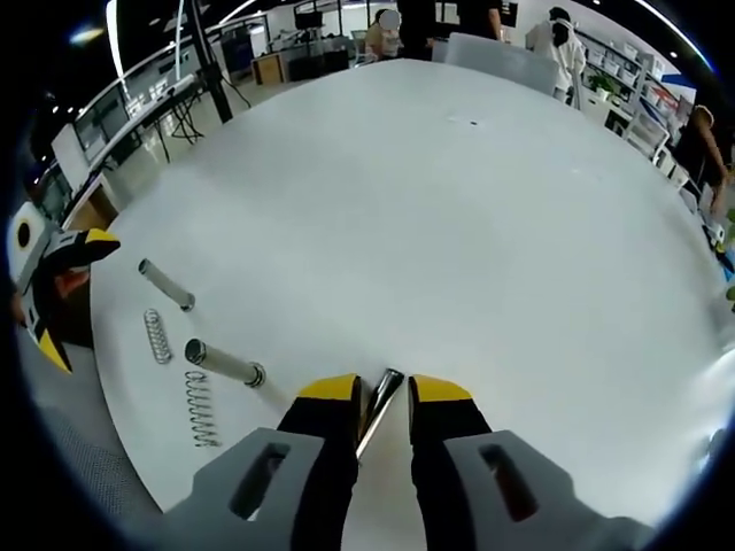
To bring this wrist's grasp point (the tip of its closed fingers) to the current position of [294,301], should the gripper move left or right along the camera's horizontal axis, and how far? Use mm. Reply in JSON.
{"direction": "left", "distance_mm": 59}

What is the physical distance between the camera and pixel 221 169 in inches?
10.73

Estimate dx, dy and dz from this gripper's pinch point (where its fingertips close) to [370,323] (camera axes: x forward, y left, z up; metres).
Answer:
(0.019, 0.008, 0.030)

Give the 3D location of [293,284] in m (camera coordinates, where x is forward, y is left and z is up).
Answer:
(0.162, 0.058, -0.009)

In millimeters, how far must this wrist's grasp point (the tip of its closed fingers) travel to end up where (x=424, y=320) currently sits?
43

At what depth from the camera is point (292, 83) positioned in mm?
3166

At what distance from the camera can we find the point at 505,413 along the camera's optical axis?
0.11 m

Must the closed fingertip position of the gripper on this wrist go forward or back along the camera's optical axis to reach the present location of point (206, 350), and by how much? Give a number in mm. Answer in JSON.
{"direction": "back", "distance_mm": 43}

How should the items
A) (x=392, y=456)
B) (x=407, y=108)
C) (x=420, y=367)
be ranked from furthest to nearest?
(x=407, y=108), (x=420, y=367), (x=392, y=456)

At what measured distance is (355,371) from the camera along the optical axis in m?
0.13

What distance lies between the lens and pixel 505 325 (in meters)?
0.14

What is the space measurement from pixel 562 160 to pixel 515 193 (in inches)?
6.70

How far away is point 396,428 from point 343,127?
1.134 feet

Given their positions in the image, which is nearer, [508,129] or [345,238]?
[345,238]

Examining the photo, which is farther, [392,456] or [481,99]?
[481,99]

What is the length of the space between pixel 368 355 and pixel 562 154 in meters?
0.40

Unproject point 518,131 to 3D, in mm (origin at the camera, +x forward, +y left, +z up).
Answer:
(299, -230, 226)

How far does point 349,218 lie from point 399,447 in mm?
166

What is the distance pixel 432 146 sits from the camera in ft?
0.84

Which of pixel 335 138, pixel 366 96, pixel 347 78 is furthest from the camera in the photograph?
pixel 347 78

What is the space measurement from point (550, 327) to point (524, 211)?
0.11m

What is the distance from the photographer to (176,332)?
0.467 ft

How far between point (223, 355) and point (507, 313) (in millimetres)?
166

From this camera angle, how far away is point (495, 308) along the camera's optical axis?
0.470 feet

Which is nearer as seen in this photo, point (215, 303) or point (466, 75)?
point (215, 303)

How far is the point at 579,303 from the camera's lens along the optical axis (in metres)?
0.14

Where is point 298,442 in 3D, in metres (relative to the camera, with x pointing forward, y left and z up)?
(0.052, 0.022, -0.047)
